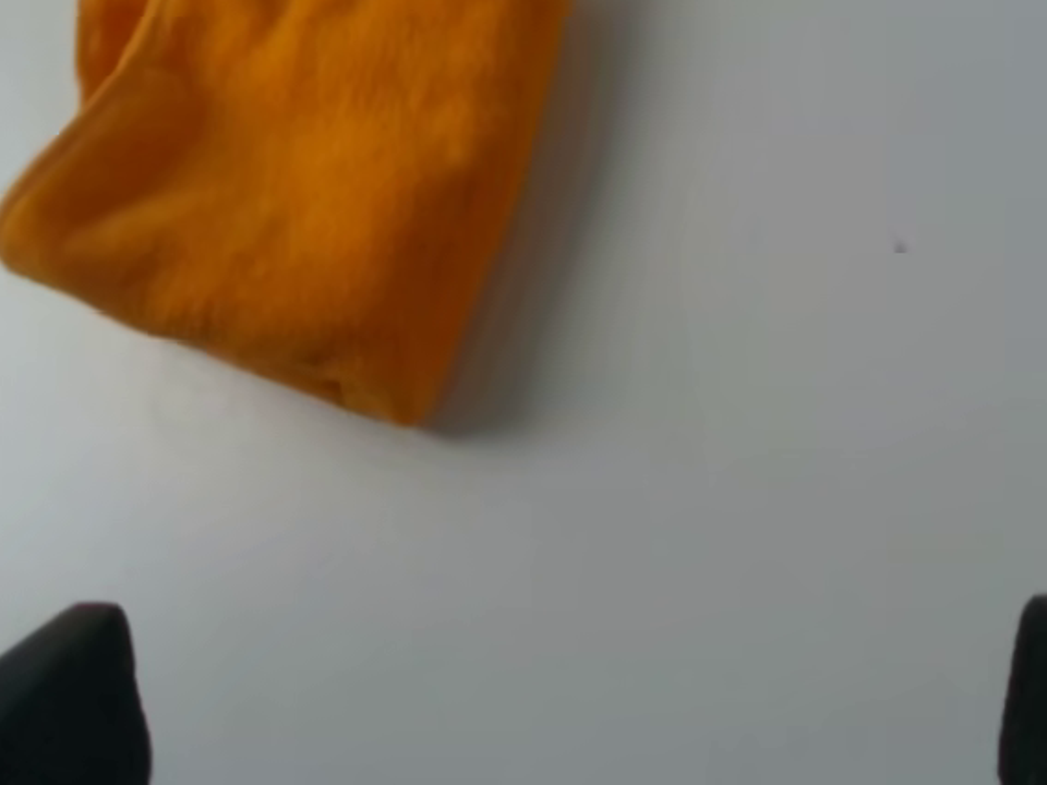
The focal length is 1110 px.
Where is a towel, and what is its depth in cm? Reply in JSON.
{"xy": [283, 176], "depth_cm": 38.5}
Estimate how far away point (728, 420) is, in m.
0.378
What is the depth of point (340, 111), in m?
0.386
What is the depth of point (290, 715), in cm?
39.4
